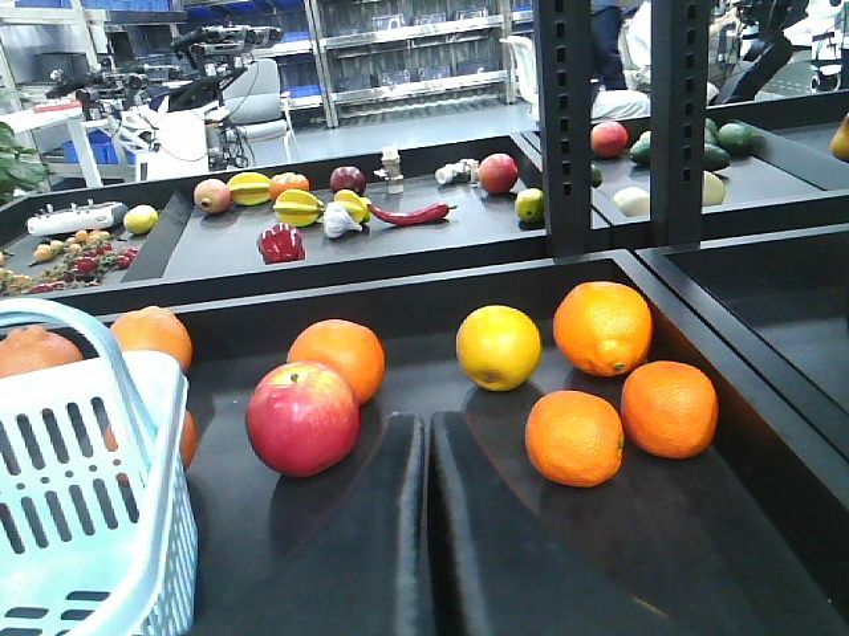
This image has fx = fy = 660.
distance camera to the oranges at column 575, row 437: 18.9 inches
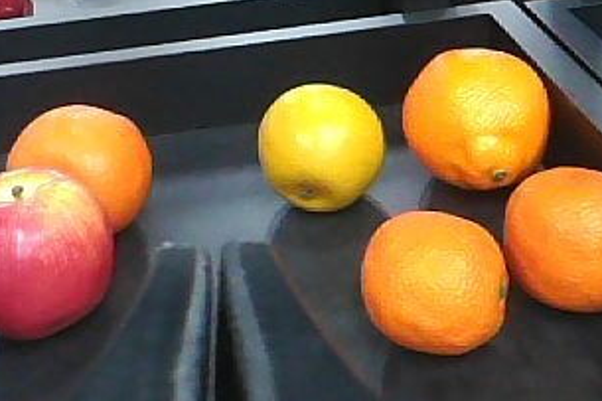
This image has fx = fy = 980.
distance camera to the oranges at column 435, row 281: 18.9 inches
